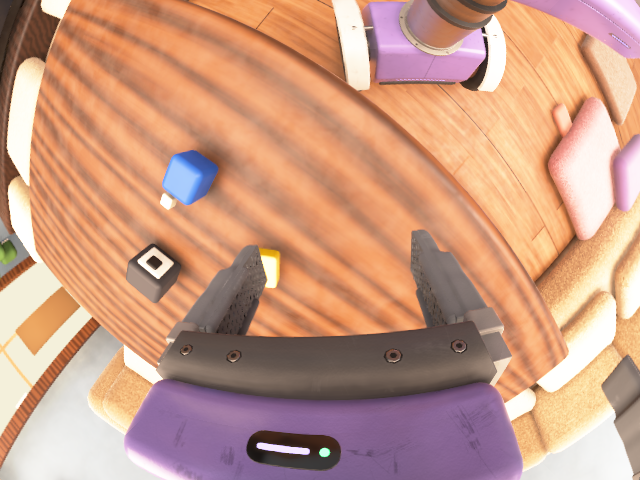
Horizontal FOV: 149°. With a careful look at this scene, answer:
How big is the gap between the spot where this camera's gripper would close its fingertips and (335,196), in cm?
15.1

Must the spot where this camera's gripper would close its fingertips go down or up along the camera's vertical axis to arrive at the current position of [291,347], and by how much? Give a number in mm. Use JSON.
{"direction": "down", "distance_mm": 19}

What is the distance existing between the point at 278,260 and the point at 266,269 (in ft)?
0.07

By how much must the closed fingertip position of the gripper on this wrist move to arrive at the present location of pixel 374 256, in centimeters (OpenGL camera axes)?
(6.3, -1.1, -16.7)

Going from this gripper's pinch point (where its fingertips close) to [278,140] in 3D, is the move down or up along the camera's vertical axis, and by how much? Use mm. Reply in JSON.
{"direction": "up", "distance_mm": 125}

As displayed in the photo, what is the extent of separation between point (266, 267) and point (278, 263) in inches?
0.73

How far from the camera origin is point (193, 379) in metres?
0.05

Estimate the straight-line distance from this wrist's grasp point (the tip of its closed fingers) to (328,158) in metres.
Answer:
0.16

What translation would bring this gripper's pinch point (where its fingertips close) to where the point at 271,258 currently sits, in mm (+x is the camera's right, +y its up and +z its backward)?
(-71, -13, -156)

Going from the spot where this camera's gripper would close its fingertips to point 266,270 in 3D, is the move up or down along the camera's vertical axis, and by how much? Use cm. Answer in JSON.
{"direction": "down", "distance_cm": 2.9}

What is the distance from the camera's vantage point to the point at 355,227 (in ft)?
1.00

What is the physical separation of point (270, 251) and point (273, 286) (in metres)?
0.05

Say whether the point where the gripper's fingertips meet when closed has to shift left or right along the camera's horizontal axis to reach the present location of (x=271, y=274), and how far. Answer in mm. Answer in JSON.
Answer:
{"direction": "left", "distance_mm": 73}

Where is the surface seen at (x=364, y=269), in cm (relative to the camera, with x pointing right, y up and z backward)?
(6.1, -4.0, -33.0)

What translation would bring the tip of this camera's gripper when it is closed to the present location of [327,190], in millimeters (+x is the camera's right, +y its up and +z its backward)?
(0, 69, -135)

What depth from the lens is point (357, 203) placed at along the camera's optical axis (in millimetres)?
291

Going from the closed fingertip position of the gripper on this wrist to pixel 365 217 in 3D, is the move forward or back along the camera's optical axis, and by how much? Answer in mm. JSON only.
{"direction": "forward", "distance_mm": 145}

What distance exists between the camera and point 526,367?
0.42 metres

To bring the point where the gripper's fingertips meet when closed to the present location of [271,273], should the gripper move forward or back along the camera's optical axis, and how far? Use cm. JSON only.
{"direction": "forward", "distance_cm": 16.4}

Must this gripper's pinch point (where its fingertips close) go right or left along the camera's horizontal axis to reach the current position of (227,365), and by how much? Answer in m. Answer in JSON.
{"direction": "left", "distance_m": 0.035}
